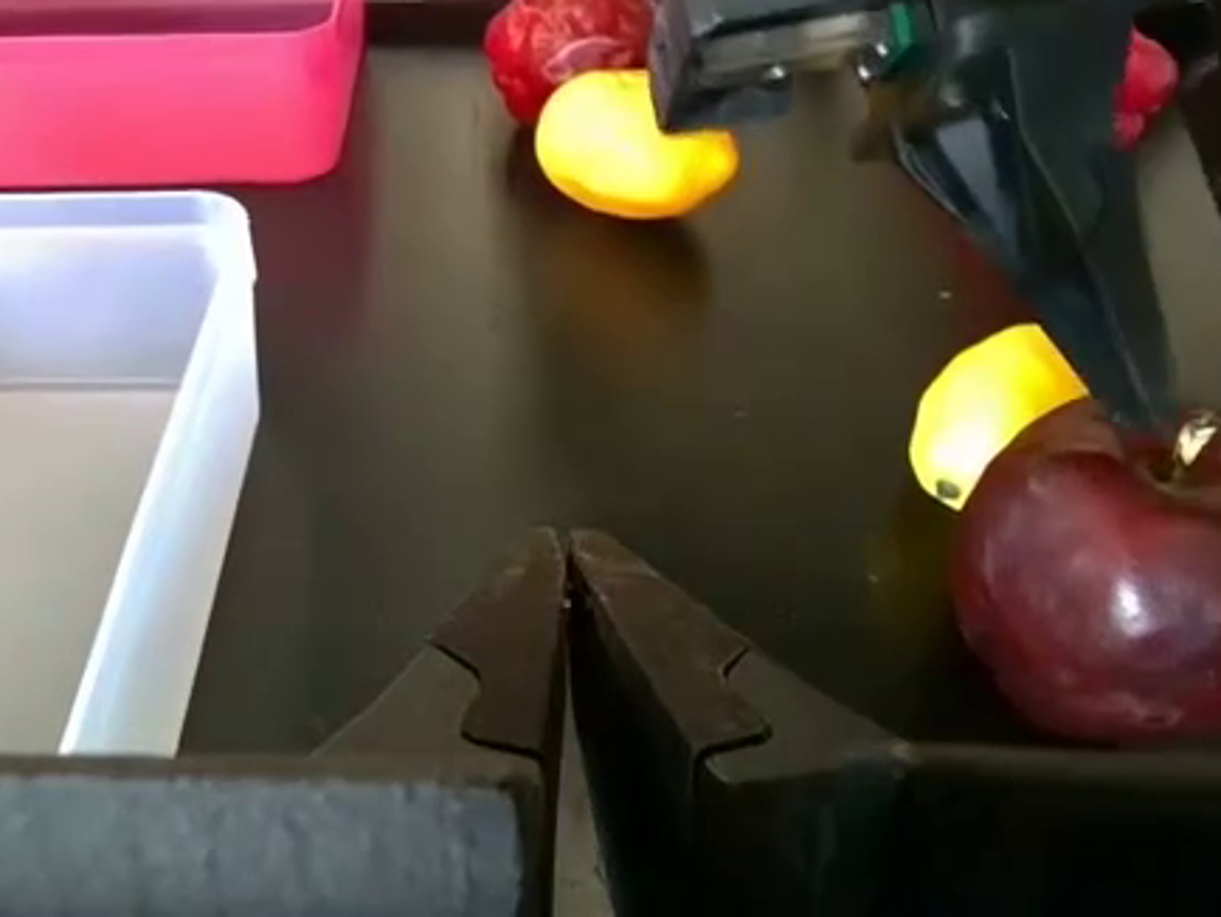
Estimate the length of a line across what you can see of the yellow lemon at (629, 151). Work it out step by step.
True size ≈ 6.9 cm
Edges: (555, 95), (699, 204)
Size in pixels = √((699 - 555)² + (204 - 95)²) = 181 px
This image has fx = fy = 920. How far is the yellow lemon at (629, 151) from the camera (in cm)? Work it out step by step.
Depth = focal length × true size / size in pixels = 920 × 6.9 / 181 = 35.1 cm
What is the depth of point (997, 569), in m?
0.186
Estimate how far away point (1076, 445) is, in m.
0.182
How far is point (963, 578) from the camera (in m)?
0.198
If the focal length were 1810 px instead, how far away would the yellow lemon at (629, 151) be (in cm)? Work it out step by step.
Depth = focal length × true size / size in pixels = 1810 × 6.9 / 181 = 69.0 cm
